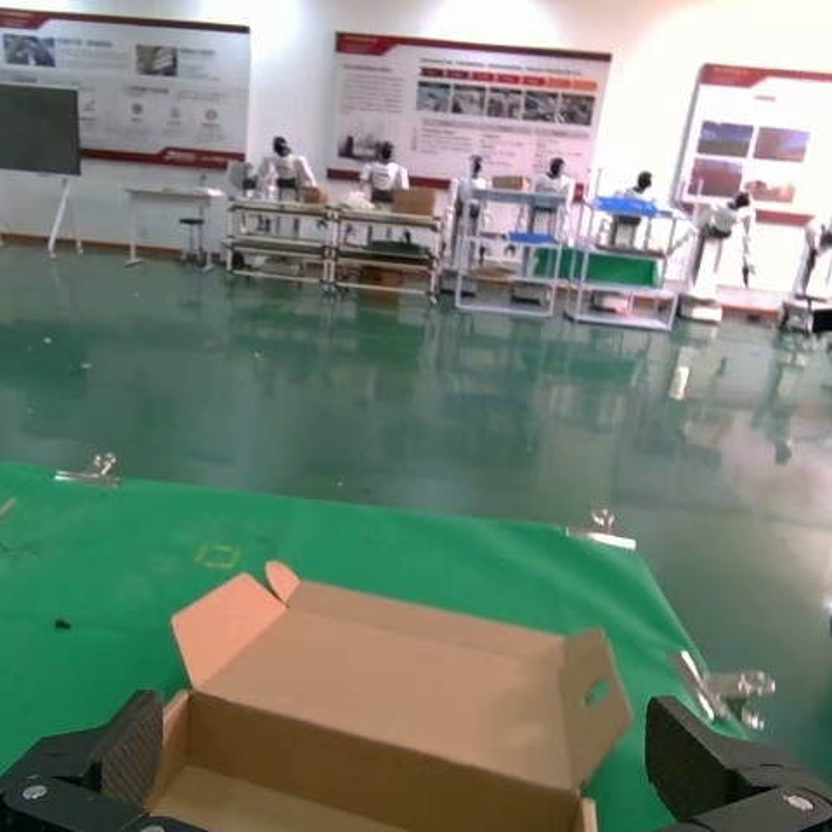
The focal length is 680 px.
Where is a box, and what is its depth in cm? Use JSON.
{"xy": [396, 695], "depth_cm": 47.2}
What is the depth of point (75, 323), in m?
4.201
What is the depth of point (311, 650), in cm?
52.0
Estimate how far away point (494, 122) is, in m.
5.510
